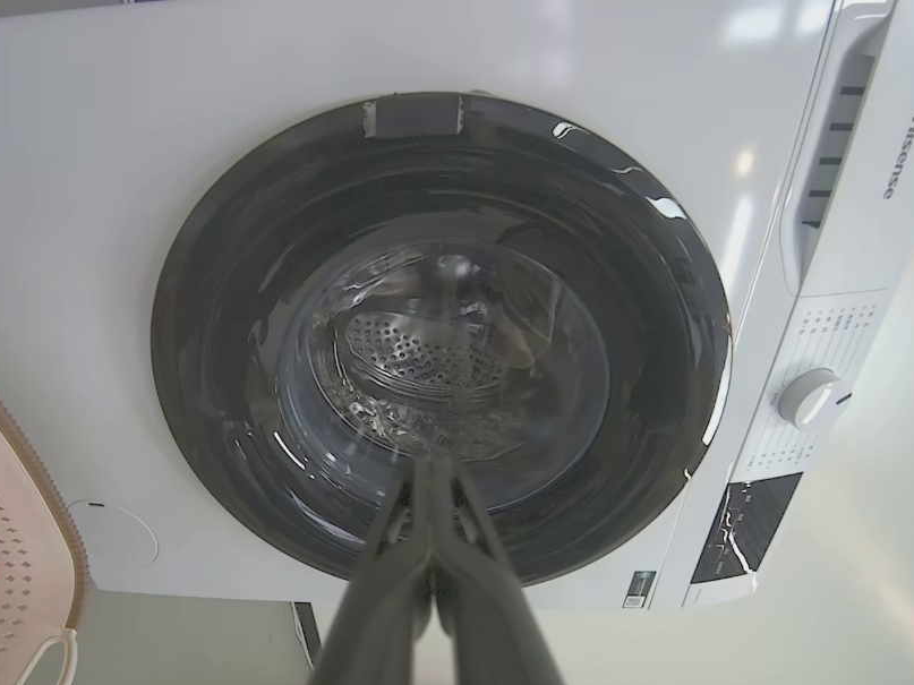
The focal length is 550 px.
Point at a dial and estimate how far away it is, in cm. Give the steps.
Pixel: (810, 397)
Opposite edges: (792, 424), (833, 372)
Apparent size = sqrt((833 - 792)**2 + (424 - 372)**2) = 66 px
Actual size ~ 5.6 cm
Depth = focal length * actual size / apparent size = 550 * 5.6 / 66 = 46.7 cm
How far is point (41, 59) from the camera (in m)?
0.373
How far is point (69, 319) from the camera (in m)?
0.483
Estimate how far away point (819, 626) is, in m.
0.731
